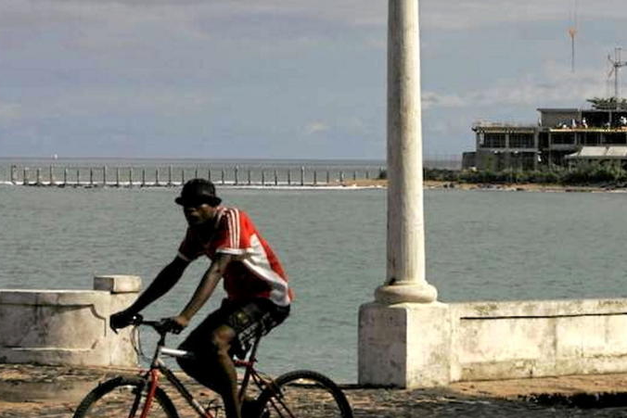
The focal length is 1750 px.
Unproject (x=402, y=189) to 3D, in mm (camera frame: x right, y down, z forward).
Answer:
(785, -173, 15464)

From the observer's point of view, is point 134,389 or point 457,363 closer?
point 134,389

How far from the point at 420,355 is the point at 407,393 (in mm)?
498

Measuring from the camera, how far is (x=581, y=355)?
16.7 m

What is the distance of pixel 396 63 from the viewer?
15516mm

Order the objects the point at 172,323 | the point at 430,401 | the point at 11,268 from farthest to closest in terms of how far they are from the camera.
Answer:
the point at 11,268
the point at 430,401
the point at 172,323

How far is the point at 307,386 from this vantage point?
1053cm

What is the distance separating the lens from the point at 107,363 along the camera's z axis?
649 inches

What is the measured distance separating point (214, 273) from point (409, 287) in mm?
5706

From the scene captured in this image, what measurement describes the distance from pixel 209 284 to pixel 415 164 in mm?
5903

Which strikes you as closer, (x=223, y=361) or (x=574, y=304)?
(x=223, y=361)

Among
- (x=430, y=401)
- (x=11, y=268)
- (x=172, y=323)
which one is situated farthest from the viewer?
(x=11, y=268)

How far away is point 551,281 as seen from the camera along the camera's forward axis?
72.6m

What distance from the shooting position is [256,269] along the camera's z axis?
10.0 m

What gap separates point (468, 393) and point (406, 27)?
3281 mm

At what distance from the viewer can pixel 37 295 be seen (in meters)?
16.6

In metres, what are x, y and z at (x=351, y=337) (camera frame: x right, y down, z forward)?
(0.95, 3.25, 44.04)

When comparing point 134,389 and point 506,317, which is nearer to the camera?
point 134,389

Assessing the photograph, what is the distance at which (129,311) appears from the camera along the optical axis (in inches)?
385

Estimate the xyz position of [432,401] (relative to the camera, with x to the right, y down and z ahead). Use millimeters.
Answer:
(985, 1594, 14425)

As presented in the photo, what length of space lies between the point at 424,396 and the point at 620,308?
10.2 feet

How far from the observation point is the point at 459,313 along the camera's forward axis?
15.8m

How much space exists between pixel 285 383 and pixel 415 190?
5.43 m
